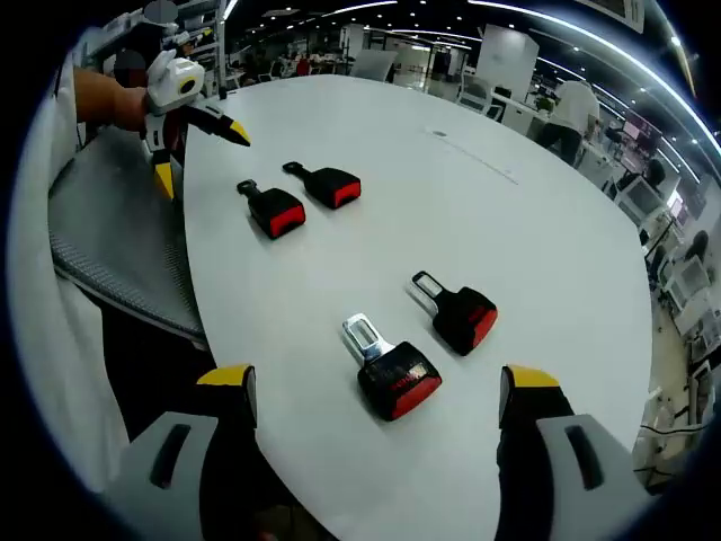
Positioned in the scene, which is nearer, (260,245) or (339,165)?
(260,245)

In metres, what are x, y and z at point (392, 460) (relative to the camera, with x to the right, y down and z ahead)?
(0.020, 0.148, 0.140)

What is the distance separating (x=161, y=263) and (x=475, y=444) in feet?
1.338

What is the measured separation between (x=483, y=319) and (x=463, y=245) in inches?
5.62

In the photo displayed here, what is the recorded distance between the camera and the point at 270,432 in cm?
14.4

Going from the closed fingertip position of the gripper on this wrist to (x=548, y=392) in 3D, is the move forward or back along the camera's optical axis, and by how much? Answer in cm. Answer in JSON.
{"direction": "back", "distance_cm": 6.0}

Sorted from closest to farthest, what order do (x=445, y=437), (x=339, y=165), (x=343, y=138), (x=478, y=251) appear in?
(x=445, y=437)
(x=478, y=251)
(x=339, y=165)
(x=343, y=138)

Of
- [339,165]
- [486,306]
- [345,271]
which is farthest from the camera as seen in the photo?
[339,165]

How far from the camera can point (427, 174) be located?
17.86 inches

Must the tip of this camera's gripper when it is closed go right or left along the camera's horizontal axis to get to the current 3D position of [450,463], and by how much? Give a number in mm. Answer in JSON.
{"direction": "right", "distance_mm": 64}

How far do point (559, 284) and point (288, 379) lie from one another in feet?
1.292

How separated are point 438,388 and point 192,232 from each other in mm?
364

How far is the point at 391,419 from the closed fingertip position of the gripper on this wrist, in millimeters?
65

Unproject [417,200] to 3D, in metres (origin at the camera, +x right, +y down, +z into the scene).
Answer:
(0.083, -0.113, 0.375)

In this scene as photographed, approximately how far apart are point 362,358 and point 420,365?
0.173 ft

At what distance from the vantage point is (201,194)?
1.114 ft

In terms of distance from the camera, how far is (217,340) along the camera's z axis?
7.34 inches

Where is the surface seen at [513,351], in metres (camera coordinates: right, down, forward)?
(0.158, 0.089, 0.211)

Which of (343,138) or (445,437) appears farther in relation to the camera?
(343,138)

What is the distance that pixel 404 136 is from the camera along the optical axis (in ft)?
1.929

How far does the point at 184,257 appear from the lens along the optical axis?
24.5 cm

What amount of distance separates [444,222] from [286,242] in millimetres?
228

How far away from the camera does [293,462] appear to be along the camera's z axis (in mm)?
130

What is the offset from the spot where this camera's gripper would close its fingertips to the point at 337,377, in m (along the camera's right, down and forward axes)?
(-0.029, 0.028, 0.058)

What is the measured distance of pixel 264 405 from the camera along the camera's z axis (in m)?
0.158

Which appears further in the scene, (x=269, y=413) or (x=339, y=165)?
(x=339, y=165)

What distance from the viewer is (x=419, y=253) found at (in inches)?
11.52
